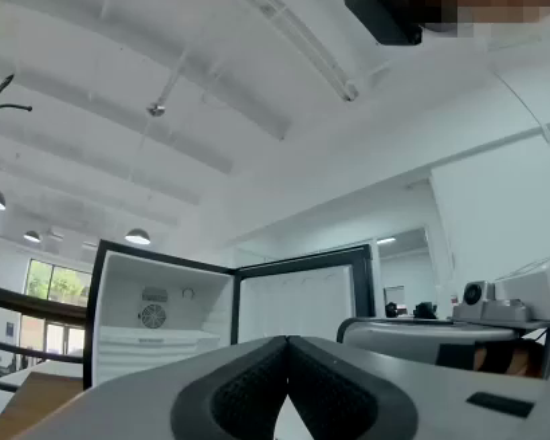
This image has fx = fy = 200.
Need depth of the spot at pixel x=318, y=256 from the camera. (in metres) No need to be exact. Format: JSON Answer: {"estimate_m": 0.60}
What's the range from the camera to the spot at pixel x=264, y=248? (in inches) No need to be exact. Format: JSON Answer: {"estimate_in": 183}
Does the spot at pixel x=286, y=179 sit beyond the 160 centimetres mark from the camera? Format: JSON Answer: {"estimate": true}
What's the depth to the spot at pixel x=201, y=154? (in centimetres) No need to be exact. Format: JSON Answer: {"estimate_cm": 436}
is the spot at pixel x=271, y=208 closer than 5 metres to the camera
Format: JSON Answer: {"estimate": true}
